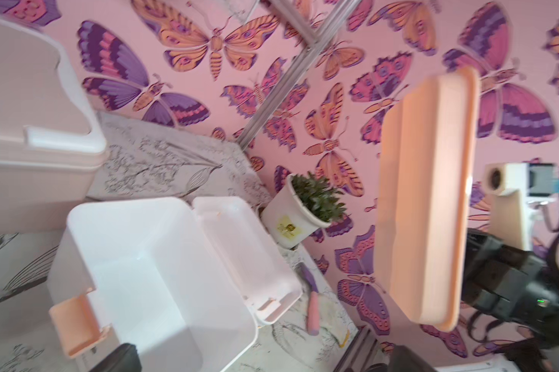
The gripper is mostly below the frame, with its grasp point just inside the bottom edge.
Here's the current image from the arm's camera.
(1) Work out how far the peach latch at pixel (75, 326) is from the camera's viewpoint. (in cm) Leave out the unit.
Solution: 22.3
(2) What lateral offset separates the peach latch at pixel (75, 326) from the gripper's fingertips, in cm?
Solution: left 16.5
